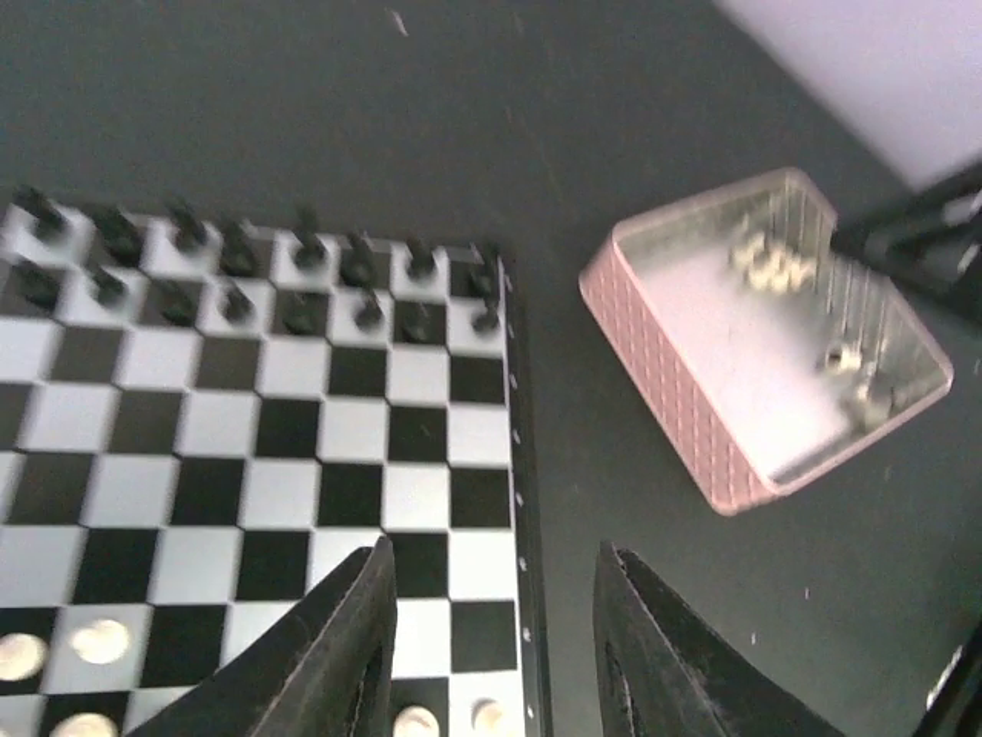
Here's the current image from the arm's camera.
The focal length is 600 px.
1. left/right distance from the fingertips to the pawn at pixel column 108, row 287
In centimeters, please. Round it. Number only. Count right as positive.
-19
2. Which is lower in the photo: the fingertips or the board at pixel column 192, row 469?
the fingertips
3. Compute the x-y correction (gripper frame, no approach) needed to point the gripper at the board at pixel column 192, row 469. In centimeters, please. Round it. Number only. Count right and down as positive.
[-14, 9]
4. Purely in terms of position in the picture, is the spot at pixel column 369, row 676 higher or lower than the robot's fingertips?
lower
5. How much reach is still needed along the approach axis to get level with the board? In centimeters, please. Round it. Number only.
15
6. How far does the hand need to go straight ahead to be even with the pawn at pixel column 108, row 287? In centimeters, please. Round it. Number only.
21
